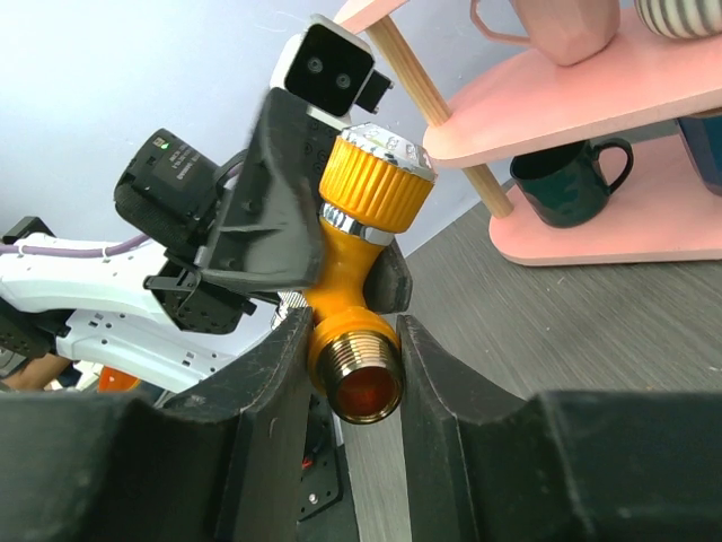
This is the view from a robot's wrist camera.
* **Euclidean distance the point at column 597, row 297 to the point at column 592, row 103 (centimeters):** 20.5
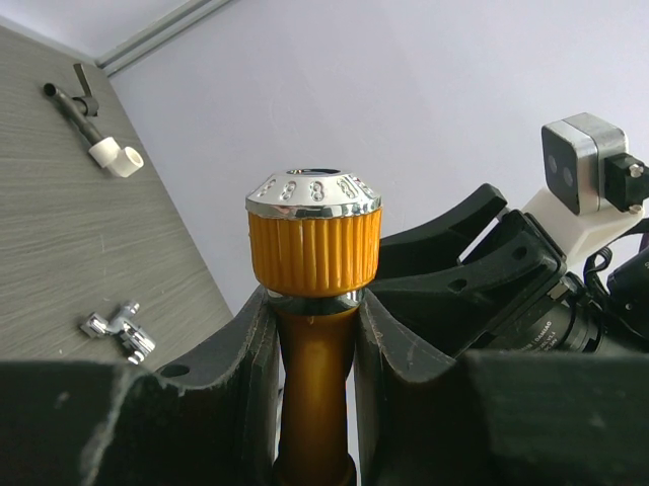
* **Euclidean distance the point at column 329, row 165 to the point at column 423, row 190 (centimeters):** 17.8
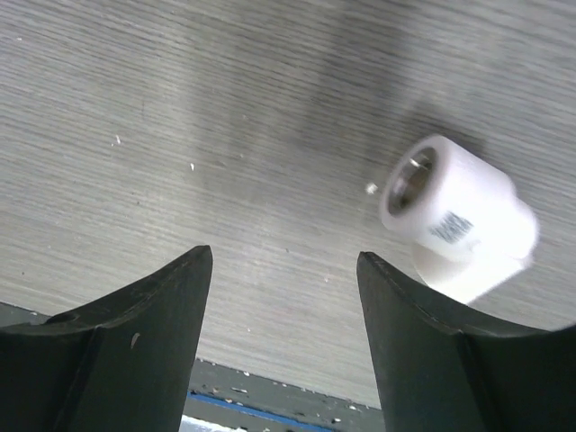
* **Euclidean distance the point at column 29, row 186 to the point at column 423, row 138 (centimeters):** 19.3
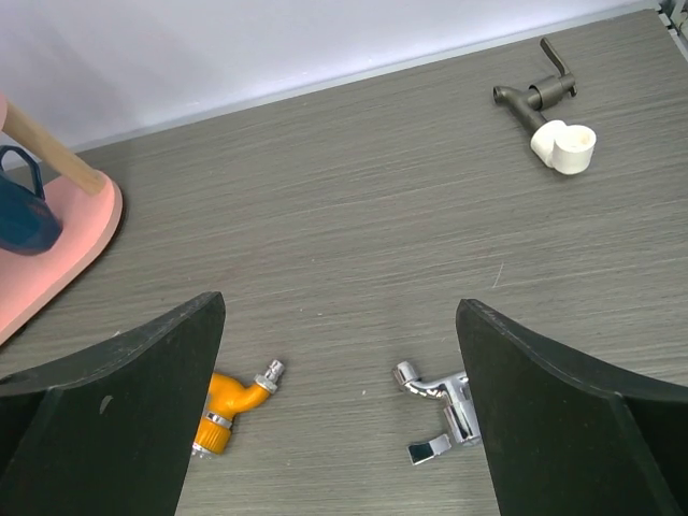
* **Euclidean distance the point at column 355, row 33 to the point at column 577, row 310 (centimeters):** 43.1
